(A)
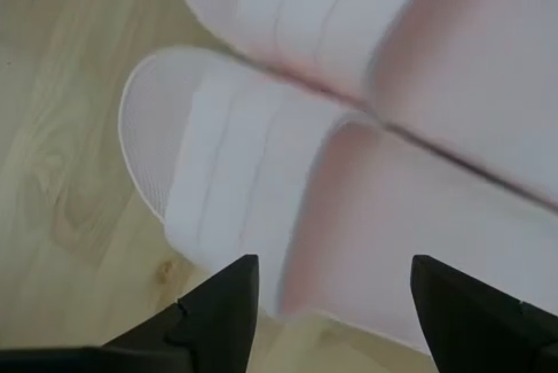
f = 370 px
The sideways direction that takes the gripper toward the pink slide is right.
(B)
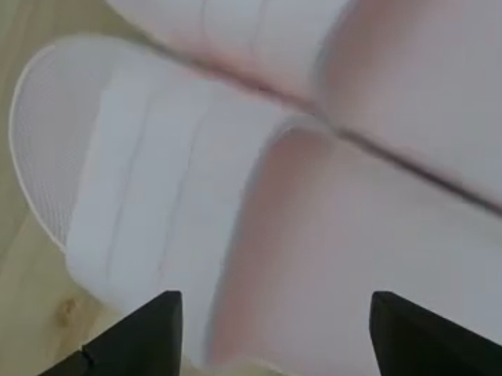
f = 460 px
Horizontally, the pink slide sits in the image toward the right.
